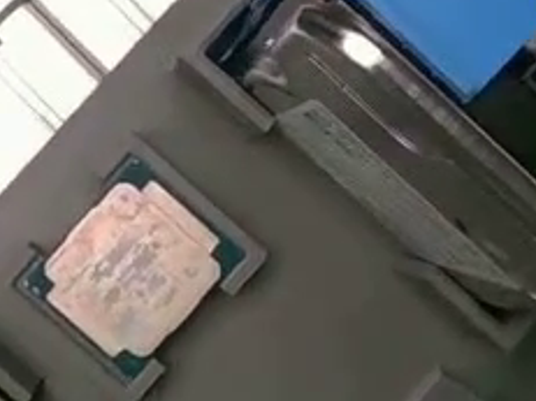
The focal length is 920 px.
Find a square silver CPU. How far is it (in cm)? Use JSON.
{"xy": [131, 272], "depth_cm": 27.7}
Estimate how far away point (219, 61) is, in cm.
26.1
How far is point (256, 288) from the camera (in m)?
0.291
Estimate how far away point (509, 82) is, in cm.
14.4
